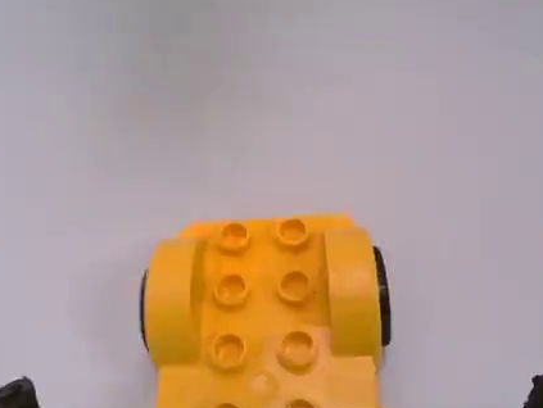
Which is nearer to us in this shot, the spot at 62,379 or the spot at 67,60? the spot at 62,379
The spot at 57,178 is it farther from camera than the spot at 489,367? yes
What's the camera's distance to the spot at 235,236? approximately 0.137 meters
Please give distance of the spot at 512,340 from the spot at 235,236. approximately 0.082 meters
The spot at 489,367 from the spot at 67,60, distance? approximately 0.213 meters
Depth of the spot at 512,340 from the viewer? approximately 0.135 meters
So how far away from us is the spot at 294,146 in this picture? approximately 0.187 meters
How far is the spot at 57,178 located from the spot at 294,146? approximately 0.089 meters
